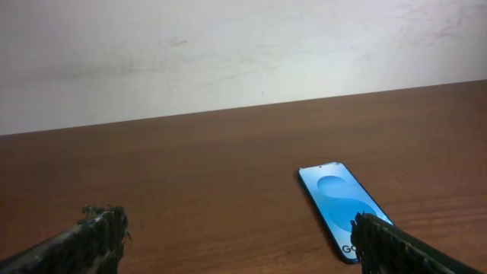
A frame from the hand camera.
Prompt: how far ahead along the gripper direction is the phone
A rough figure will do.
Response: 0.19 metres.

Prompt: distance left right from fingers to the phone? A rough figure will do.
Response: Right 0.13 metres.

